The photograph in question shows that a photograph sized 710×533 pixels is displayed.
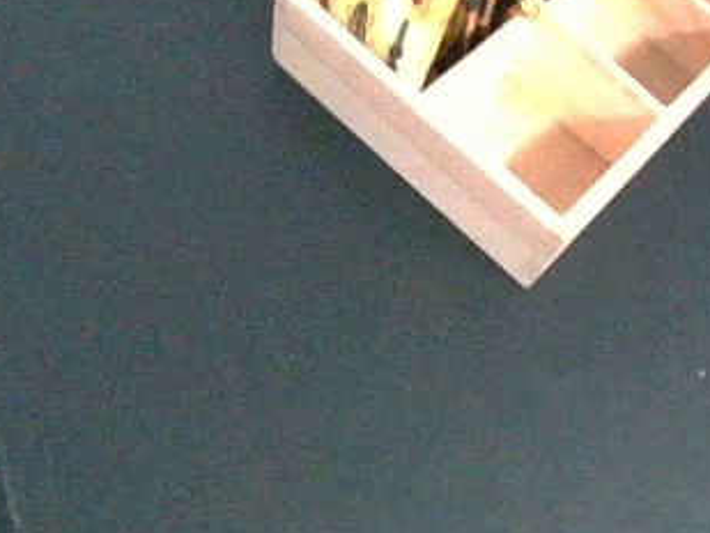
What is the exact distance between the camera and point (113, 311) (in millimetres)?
369

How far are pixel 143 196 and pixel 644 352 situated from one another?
224 millimetres

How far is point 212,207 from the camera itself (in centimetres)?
38.9

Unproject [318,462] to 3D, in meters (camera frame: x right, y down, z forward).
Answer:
(-0.014, 0.074, 0.356)

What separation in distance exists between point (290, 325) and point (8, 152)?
142 millimetres

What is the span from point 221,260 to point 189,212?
1.02 inches

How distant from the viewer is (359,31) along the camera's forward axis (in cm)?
36.5

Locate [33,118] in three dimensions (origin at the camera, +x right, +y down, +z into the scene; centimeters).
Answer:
(-13.9, -6.5, 39.6)

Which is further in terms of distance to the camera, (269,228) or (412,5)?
(269,228)

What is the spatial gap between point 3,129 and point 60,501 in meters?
0.158

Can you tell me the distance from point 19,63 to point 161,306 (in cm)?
13.3

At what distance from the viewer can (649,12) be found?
17.04 inches

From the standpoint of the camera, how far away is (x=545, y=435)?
0.368m

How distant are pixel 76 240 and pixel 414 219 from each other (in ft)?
0.465

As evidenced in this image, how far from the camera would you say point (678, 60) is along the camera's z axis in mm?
438

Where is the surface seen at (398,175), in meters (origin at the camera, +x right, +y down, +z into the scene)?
(0.020, -0.041, 0.404)

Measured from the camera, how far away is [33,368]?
35.8 cm

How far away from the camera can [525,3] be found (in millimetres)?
364

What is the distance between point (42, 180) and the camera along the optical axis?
386 millimetres

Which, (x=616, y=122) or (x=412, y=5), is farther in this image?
(x=616, y=122)
